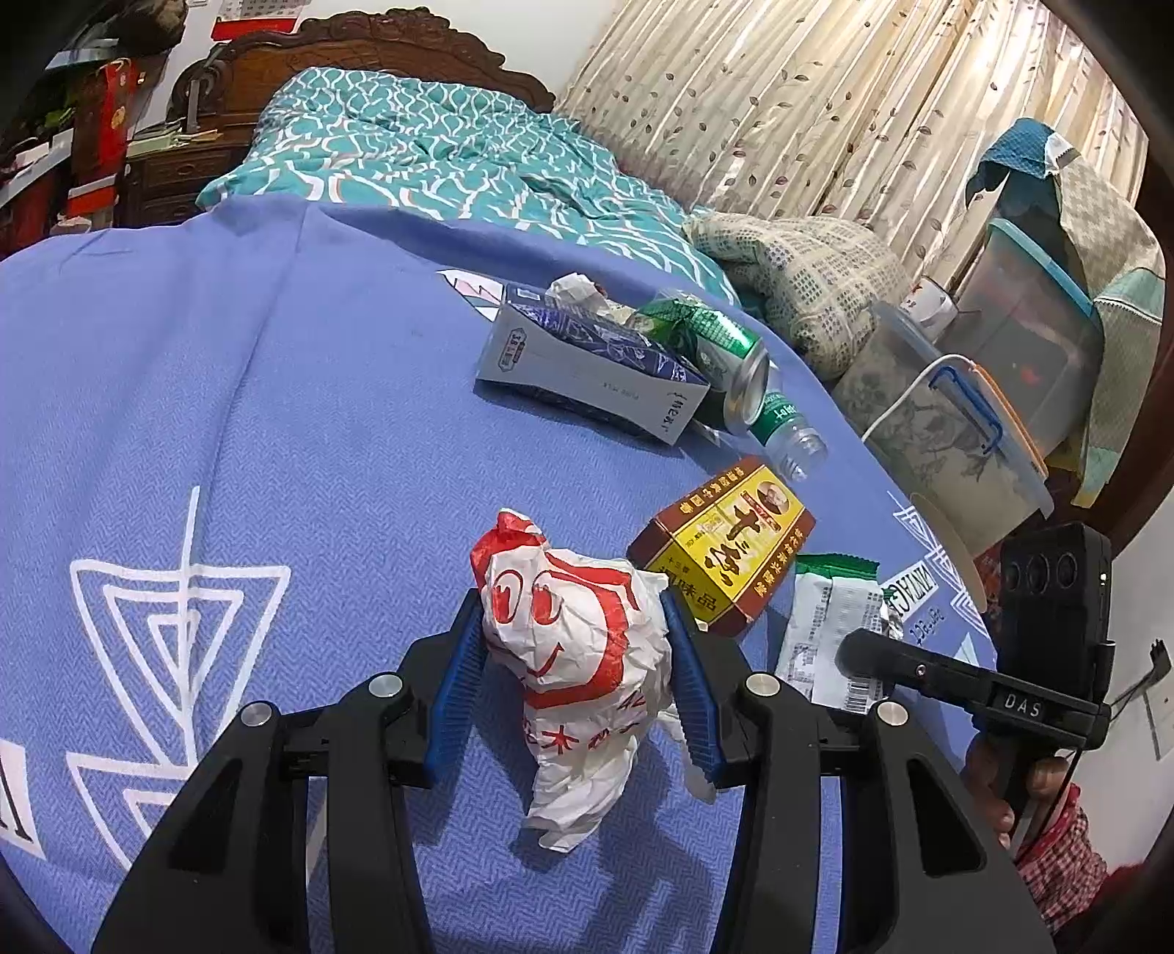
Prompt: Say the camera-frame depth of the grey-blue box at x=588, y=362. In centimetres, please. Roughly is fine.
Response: 22 centimetres

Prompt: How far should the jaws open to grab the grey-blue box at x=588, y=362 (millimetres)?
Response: 53 millimetres

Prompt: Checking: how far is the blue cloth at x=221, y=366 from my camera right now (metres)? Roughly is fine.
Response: 0.16 metres

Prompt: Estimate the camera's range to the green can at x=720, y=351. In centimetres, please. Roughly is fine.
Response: 24 centimetres

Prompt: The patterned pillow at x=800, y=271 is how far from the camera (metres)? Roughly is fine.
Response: 0.64 metres

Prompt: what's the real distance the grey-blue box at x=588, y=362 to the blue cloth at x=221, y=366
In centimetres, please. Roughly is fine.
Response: 19 centimetres

